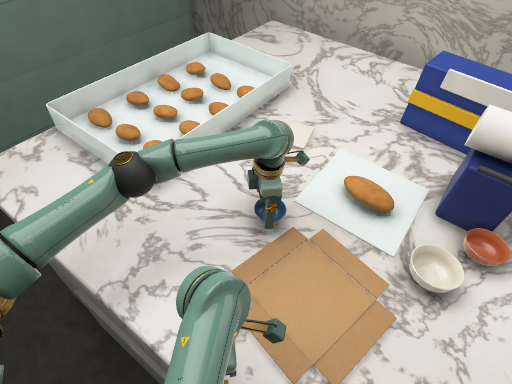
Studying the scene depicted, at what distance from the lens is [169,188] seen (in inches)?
35.23

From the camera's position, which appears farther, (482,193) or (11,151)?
(11,151)

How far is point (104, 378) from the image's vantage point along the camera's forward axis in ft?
4.127

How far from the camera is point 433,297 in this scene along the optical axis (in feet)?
2.351

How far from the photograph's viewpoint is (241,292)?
15.87 inches

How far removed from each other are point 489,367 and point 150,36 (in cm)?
221.1

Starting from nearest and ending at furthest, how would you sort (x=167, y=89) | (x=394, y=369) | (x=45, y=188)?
(x=394, y=369), (x=45, y=188), (x=167, y=89)

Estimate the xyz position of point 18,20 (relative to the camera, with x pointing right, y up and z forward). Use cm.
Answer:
(-104.8, 75.7, 145.8)

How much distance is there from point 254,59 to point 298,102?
0.276m

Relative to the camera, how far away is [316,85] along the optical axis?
130.3 cm

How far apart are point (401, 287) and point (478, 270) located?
0.662ft

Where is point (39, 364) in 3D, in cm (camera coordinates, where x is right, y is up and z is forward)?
(-83.8, -66.8, 127.9)

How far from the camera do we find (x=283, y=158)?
0.695 m

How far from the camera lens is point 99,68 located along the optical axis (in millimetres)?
1873

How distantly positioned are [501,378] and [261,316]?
0.458 meters

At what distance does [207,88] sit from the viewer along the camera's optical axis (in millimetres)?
1240

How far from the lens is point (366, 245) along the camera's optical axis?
80.0 centimetres

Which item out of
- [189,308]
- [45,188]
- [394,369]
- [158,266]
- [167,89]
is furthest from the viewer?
[167,89]

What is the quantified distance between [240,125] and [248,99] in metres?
0.088

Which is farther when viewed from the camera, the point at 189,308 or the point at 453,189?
the point at 453,189

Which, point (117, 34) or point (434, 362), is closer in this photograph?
point (434, 362)

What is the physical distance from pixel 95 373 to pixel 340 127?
129.4cm

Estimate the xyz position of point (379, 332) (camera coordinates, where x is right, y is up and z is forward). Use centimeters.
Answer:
(24.4, -27.8, 65.4)
